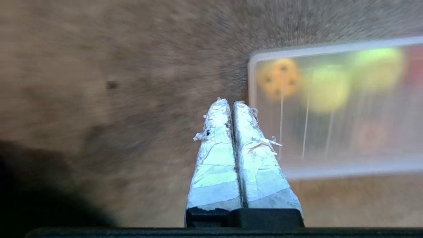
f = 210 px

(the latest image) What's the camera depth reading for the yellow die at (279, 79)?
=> 27.2 cm
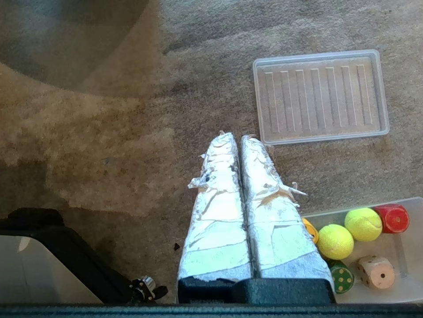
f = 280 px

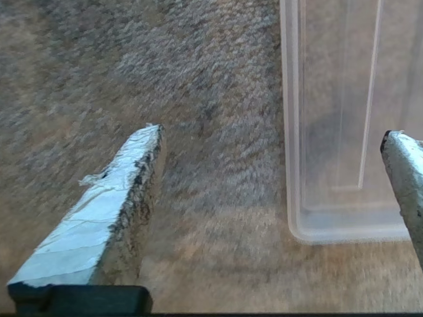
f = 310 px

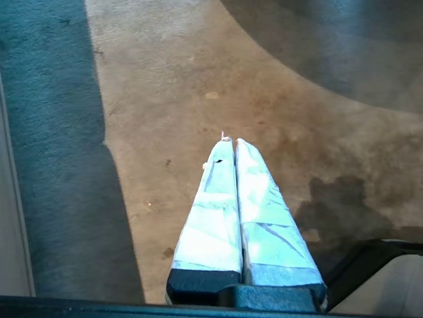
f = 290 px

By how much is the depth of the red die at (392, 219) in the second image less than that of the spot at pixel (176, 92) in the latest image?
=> 9.5 cm
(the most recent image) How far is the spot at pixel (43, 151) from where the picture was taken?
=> 62.3 cm
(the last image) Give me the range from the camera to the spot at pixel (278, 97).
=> 62.5 cm
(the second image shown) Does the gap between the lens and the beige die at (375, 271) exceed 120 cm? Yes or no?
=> No
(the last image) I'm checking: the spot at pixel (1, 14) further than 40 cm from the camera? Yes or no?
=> Yes
